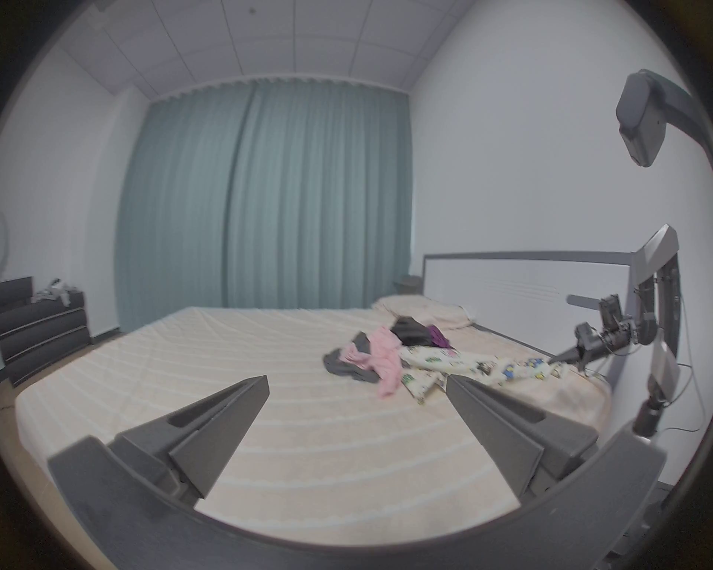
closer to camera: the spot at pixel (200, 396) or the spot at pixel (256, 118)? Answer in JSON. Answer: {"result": "spot at pixel (200, 396)"}
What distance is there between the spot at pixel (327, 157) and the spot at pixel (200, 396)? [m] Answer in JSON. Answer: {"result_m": 1.96}
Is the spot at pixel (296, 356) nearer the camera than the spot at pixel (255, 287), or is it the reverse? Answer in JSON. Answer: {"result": "spot at pixel (296, 356)"}
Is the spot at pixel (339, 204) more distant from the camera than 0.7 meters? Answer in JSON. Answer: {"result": true}
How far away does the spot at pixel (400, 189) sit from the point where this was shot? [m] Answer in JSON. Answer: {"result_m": 1.83}
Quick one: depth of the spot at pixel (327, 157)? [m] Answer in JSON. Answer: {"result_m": 1.63}
